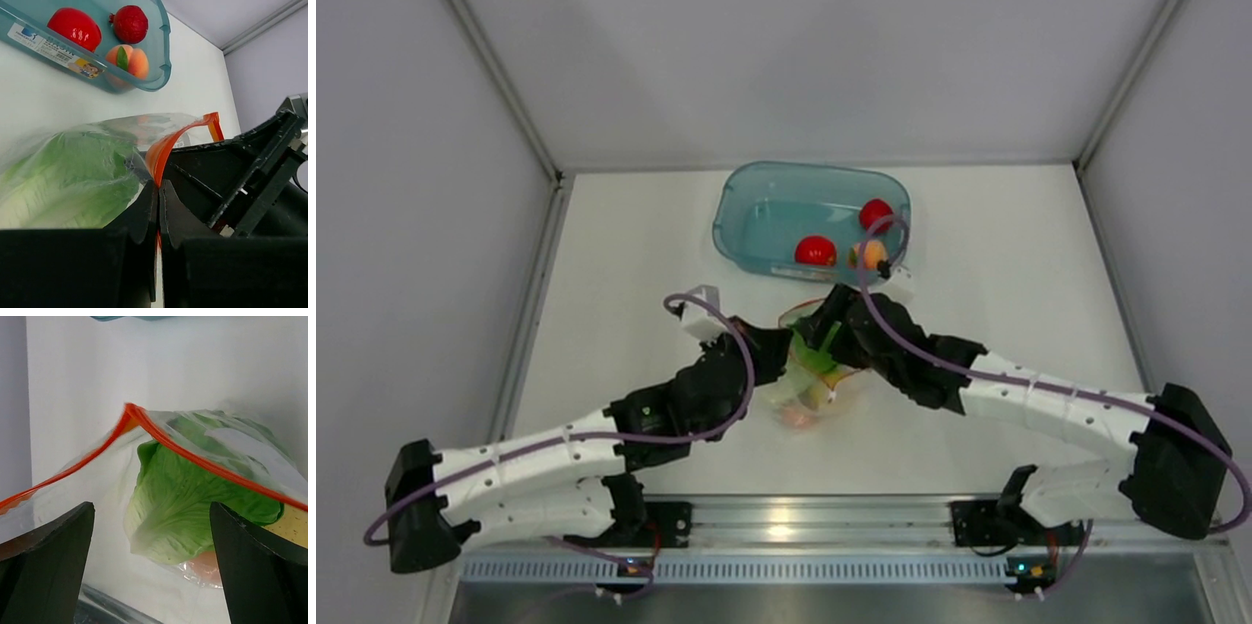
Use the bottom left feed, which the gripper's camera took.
Q: Is the bag @ 74,482 on the left or right of the gripper as seen in the photo?
A: left
Q: Report the depth value at the bag @ 74,482.
A: approx. 19.1 in
